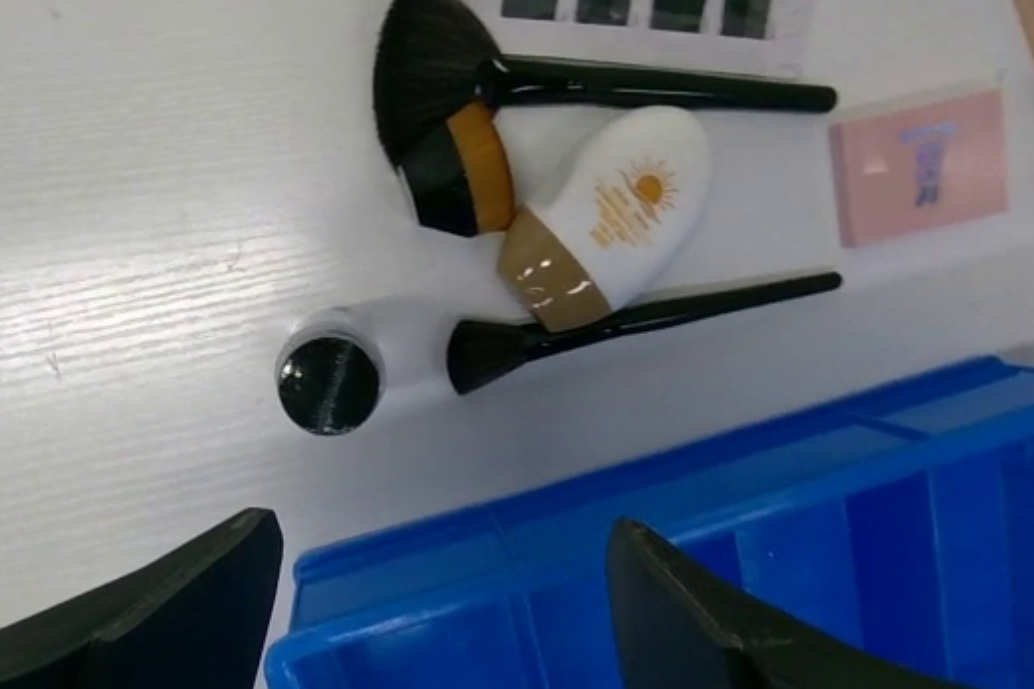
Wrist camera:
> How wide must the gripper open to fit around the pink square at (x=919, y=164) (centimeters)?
Roughly 5 cm.
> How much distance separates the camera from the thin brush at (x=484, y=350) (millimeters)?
Roughly 314 mm.
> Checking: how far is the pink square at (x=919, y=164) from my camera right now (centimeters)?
Roughly 33 cm.
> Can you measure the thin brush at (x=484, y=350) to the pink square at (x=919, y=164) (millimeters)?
Roughly 201 mm.
